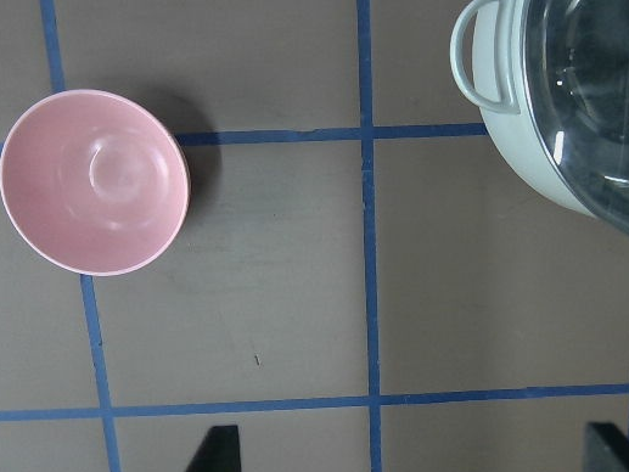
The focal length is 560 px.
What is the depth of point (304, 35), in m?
0.438
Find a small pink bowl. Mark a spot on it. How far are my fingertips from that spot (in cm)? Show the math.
Where the fingertips would meet: at (408, 437), depth ≈ 16.0 cm
Small pink bowl: at (95, 173), depth ≈ 44.8 cm
Ahead = object depth - fingertip depth = 44.8 - 16.0 = 28.8 cm
Right of the fingertips ≈ -22.8 cm
Down from the fingertips ≈ -10.6 cm
Distance = √(ahead² + right² + down²) = √(28.8² + (-22.8)² + (-10.6)²) = 38.2 cm
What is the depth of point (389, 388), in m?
0.505
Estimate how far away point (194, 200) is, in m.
0.464
